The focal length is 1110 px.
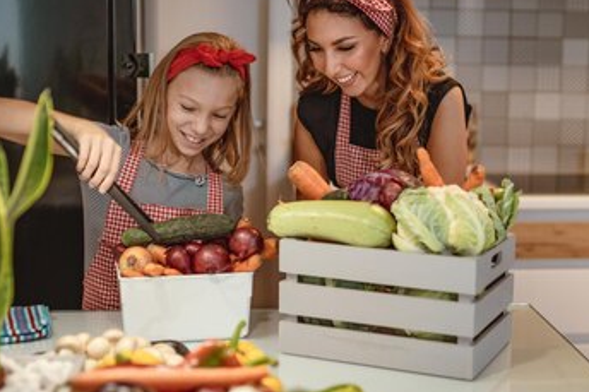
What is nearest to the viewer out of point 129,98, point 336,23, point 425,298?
point 425,298

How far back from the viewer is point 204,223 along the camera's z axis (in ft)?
5.74

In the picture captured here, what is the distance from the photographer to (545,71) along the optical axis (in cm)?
398

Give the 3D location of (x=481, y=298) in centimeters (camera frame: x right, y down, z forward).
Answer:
(28, 15, 164)

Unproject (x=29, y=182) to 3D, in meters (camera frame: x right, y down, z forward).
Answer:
(-0.32, -0.02, 1.34)

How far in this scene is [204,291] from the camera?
5.64 ft

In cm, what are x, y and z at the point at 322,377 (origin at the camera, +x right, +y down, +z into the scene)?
(4, 27, 164)

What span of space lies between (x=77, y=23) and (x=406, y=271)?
1.81m

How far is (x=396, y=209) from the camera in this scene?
1614mm

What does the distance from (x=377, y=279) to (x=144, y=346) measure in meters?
0.35

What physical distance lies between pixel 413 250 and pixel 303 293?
194 mm

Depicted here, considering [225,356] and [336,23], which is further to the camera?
[336,23]

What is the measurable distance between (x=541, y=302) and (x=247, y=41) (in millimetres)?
1335

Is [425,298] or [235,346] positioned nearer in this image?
[235,346]

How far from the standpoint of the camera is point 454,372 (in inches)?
64.1

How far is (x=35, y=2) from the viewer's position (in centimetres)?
312

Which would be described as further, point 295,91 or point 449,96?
point 295,91

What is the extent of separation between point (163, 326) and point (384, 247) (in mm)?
367

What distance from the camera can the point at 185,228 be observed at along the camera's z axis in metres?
1.74

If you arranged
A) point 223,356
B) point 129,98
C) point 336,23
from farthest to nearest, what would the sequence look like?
1. point 129,98
2. point 336,23
3. point 223,356

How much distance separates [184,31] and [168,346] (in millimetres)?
2393

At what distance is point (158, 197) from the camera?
7.52 ft

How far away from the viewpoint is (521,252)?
3.47 meters
